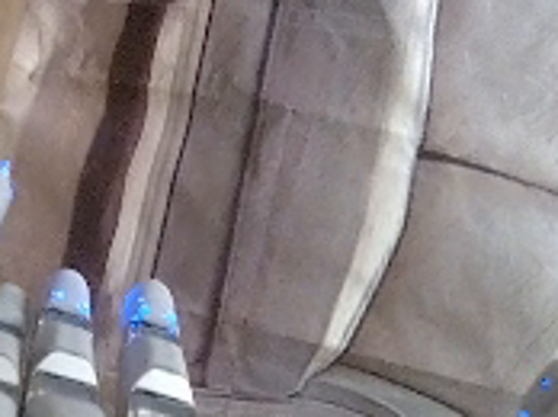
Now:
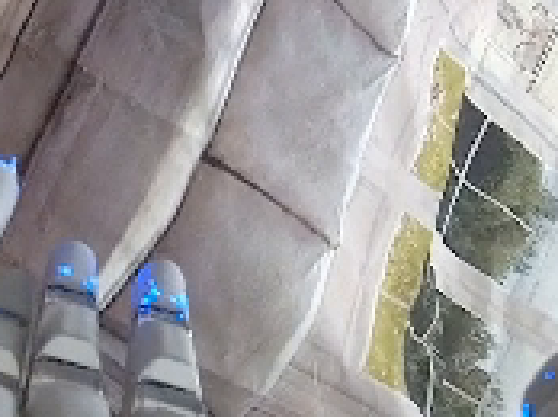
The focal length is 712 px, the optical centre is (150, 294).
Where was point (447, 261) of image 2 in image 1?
out of view
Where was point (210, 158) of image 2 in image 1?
[427, 154]
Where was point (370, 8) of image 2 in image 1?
out of view
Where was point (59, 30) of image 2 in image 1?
[233, 69]
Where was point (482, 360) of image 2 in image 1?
out of view
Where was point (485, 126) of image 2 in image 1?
out of view
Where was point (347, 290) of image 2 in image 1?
out of view
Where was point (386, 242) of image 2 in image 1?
out of view
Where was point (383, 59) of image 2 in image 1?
out of view
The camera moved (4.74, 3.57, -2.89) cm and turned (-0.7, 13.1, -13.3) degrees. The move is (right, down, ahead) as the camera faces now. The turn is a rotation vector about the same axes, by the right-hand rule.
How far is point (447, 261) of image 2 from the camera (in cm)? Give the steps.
In image 1: out of view, so can't triangulate
Estimated depth: about 77.0 cm
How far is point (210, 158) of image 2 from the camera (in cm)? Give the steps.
In image 1: (427, 154)
Lens distortion: small, but non-square pixels can throw off triangulation
Estimated depth: about 57.2 cm
